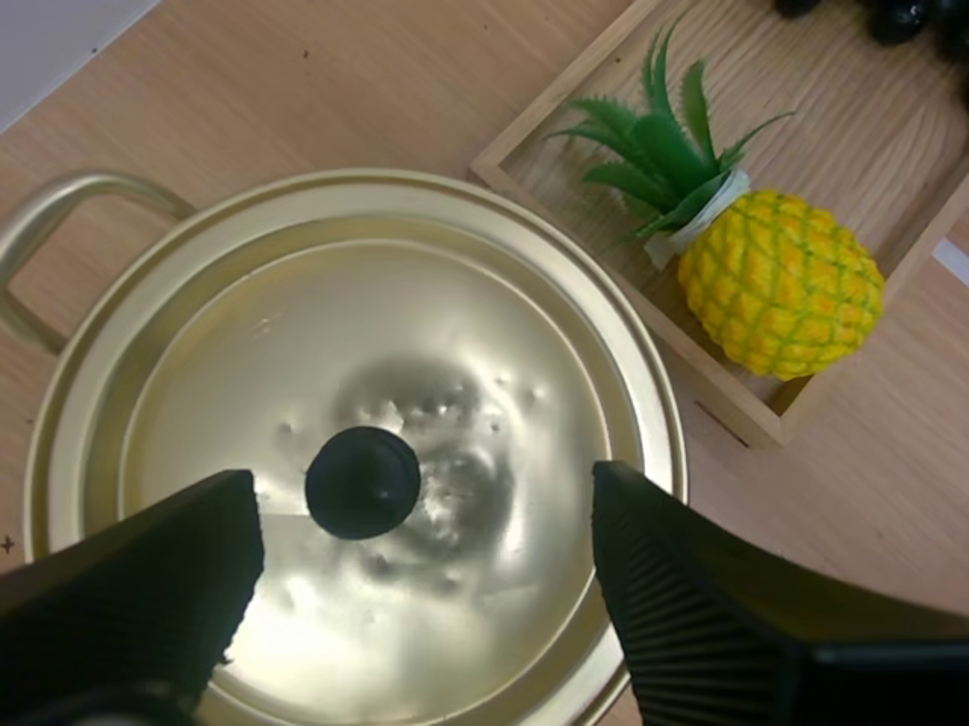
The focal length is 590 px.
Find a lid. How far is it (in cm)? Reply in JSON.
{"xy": [500, 348], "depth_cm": 16.5}
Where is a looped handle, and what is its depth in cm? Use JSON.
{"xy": [61, 212], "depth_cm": 13.9}
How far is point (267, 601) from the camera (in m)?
0.149
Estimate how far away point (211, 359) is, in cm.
15.7
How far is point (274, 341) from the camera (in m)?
0.158
